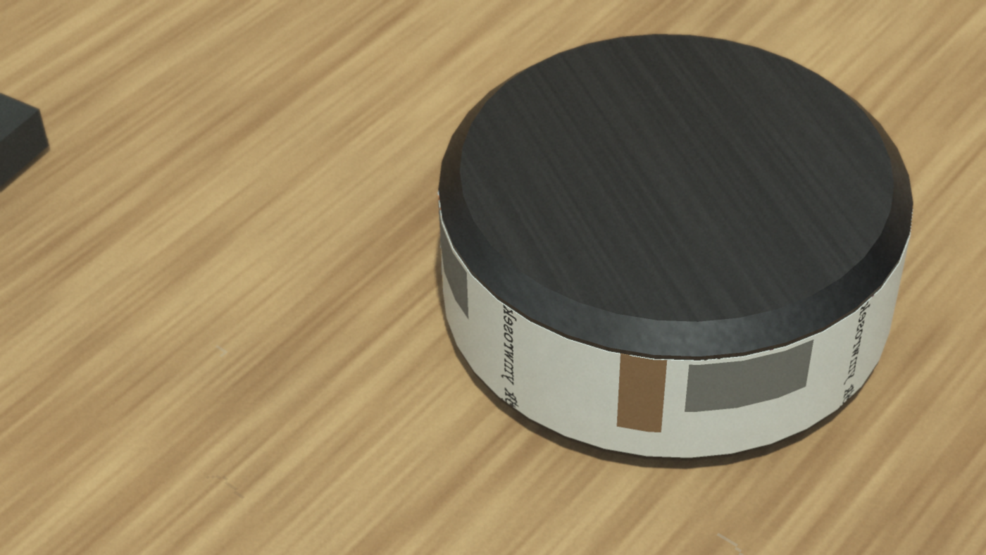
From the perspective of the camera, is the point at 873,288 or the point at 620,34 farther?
the point at 620,34

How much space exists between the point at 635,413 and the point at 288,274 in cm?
8.3

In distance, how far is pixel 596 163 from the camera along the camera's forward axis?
31.0cm

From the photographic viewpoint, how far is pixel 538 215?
30.1 cm

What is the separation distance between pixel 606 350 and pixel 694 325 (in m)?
0.015

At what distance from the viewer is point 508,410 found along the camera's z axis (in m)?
0.316

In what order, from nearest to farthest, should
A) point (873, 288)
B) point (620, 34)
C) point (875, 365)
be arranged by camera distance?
point (873, 288) → point (875, 365) → point (620, 34)

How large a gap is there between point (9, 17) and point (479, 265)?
163 millimetres

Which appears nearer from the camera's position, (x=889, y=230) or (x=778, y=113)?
(x=889, y=230)

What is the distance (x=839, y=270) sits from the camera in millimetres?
290

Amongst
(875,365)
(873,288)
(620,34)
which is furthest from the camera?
(620,34)

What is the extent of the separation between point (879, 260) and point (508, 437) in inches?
2.85

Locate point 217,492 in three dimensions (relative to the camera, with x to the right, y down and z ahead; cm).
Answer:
(-4.8, 3.8, 30.4)

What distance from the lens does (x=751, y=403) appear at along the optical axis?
0.962 feet

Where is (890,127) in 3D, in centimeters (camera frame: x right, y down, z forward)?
(8.5, -3.2, 37.0)

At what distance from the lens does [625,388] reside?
0.290 meters

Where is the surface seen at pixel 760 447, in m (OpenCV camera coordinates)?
(0.047, 0.030, 0.303)

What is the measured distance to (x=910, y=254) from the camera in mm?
343

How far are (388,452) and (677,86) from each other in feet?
0.286

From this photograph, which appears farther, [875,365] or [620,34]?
[620,34]

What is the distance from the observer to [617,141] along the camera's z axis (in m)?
0.315

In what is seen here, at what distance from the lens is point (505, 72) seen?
1.264 ft

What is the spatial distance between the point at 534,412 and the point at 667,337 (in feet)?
0.112
